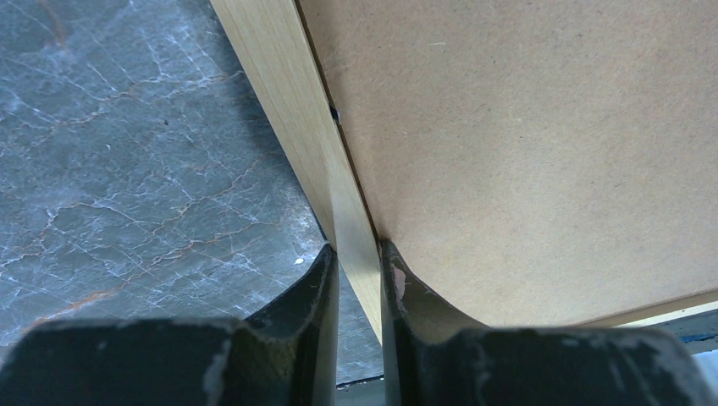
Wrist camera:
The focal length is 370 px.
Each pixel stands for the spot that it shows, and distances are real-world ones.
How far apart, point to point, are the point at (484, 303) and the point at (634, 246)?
0.082 meters.

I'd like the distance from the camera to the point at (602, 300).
0.230 meters.

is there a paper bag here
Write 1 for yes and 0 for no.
0

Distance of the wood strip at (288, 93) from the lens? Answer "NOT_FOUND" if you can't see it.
0.096 meters.

